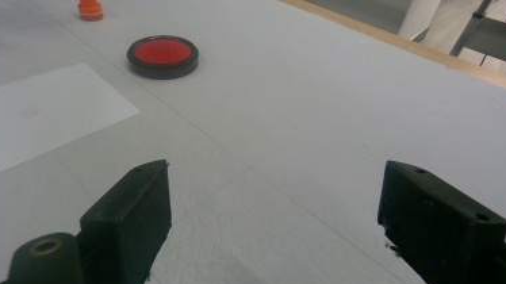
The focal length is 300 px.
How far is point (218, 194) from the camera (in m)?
0.189
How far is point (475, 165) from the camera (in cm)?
22.9
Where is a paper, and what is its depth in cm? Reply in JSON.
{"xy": [30, 115], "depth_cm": 22.6}
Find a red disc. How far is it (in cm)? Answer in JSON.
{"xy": [161, 50], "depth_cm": 29.3}
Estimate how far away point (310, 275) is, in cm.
15.6
